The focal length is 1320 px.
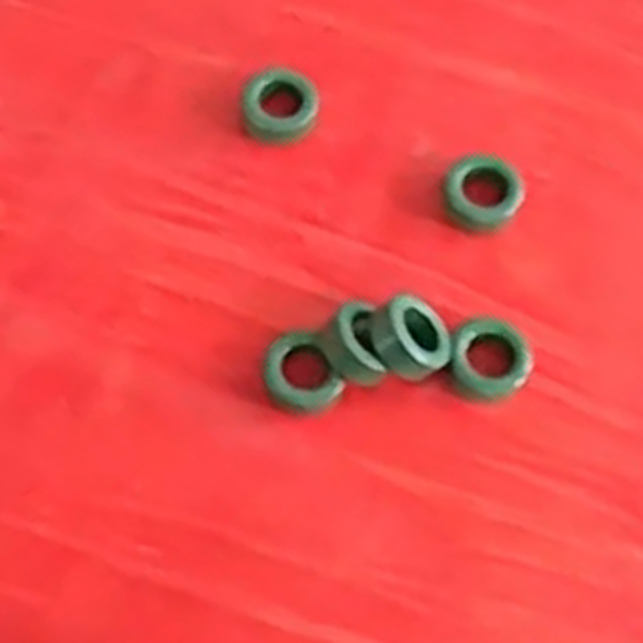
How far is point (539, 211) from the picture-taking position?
1.736ft

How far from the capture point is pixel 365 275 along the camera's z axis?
51.6 cm

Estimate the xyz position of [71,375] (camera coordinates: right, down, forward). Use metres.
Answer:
(-0.094, 0.020, 0.490)

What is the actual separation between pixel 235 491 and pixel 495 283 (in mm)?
132

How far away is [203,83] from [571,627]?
0.259m

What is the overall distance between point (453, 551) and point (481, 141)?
170mm

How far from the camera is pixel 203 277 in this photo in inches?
20.05

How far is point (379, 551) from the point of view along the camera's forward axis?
18.53 inches

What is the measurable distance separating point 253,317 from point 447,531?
0.357 ft

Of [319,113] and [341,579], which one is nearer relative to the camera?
[341,579]

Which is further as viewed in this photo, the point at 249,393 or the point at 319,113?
the point at 319,113

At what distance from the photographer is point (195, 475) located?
0.476 metres

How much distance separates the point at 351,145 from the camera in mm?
539

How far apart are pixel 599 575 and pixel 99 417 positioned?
18.8 cm

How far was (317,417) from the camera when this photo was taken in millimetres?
488

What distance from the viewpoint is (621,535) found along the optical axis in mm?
476

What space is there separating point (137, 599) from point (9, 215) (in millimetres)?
164

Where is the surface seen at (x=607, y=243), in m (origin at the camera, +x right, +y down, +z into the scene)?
(0.113, -0.031, 0.527)

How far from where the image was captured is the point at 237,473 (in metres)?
0.478

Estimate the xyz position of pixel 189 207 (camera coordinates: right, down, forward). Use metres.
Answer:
(-0.053, -0.046, 0.523)

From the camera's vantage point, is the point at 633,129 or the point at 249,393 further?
the point at 633,129
